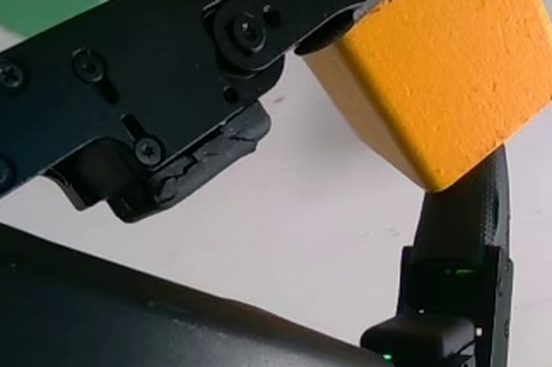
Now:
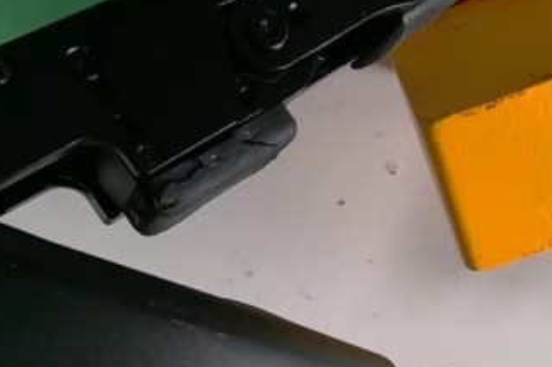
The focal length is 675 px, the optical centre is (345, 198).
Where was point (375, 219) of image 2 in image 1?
[307, 108]
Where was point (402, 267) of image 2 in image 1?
[335, 145]
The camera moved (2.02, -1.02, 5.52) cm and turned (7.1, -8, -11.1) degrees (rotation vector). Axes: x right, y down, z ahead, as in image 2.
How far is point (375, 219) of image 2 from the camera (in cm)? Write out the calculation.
Match in image 1: (307, 108)
Lens distortion: small
Without the rotation = (307, 108) rotated by (-7.1, 8, 11.1) degrees = (411, 195)
Parallax in x = 411 - 375 = 36 px
Pixels from centre = 411 - 345 = 66 px
Depth = (focal length * move right - pixels from centre * move ahead) / parallax = (675 * 2.02 - 66 * 5.52) / 36 = (1363.5 - 364.32) / 36 = 999.18 / 36 = 27.8 cm
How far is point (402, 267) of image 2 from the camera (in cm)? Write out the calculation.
Match in image 1: (335, 145)
Lens distortion: small
Without the rotation = (335, 145) rotated by (-7.1, 8, 11.1) degrees = (432, 237)
Parallax in x = 432 - 402 = 30 px
Pixels from centre = 432 - 345 = 87 px
Depth = (focal length * move right - pixels from centre * move ahead) / parallax = (675 * 2.02 - 87 * 5.52) / 30 = (1363.5 - 480.24) / 30 = 883.26 / 30 = 29.4 cm
